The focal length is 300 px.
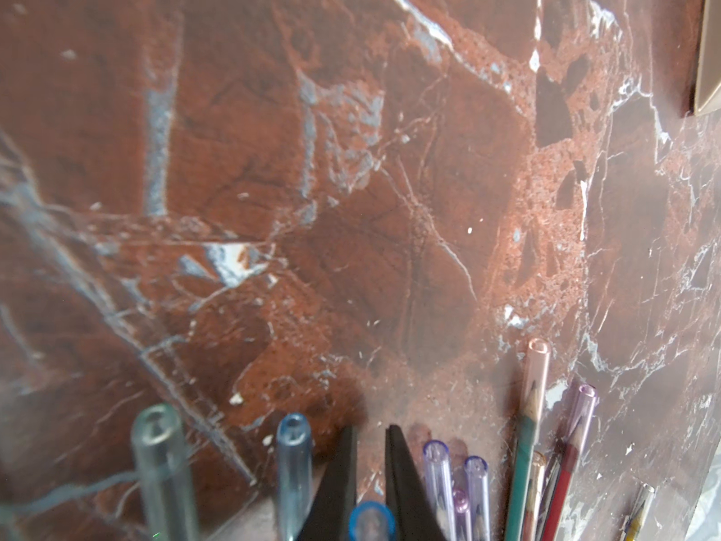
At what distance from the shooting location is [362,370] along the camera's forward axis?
95 mm

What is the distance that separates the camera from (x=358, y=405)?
9.6cm

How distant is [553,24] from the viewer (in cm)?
10.8

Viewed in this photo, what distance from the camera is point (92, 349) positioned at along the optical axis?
0.06 metres

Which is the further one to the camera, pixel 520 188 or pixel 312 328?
pixel 520 188

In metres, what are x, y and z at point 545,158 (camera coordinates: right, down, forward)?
(0.075, -0.042, 0.120)

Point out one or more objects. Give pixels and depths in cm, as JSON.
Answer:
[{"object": "short translucent blue cap", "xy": [372, 521], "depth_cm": 6.9}]

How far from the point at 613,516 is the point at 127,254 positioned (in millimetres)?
377

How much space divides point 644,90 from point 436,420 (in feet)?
0.60

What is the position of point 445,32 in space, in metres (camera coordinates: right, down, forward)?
(0.025, -0.065, 0.087)

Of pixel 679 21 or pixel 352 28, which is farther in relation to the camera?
pixel 679 21

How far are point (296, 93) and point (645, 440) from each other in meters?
0.37

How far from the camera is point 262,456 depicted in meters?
0.08

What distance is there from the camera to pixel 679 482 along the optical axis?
14.18 inches

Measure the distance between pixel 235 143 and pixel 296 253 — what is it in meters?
0.03

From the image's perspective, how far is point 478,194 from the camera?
10.5 centimetres

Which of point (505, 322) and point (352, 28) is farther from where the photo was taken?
point (505, 322)

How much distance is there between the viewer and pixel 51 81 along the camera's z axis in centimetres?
5.3
